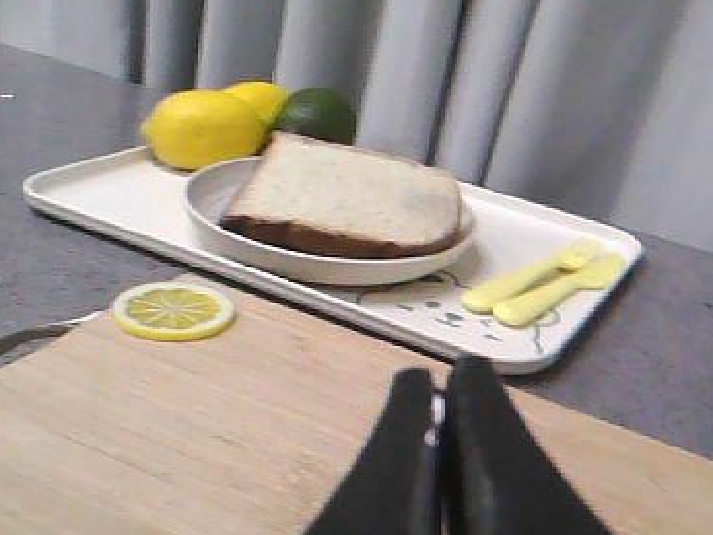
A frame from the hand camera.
Give me the depth of the spot at pixel (496,432).
About 9.4 cm from the camera.
Work out which of the spot at pixel (473,479) and the spot at pixel (179,360) is closer to the camera.
Should be the spot at pixel (473,479).
Which is further off, the spot at pixel (447,399) or the spot at pixel (107,504)?
That would be the spot at pixel (107,504).
When you look at this photo, can you tell me which of the two, the spot at pixel (527,499) or the spot at pixel (212,131), is positioned farther away from the camera that took it?
The spot at pixel (212,131).
Report the point-to-point distance between the spot at pixel (447,399) and the spot at pixel (212,131).
63.8 cm or so.
I'd like to know the distance between the spot at pixel (496,432) and the spot at pixel (179,360).
approx 37.8 cm
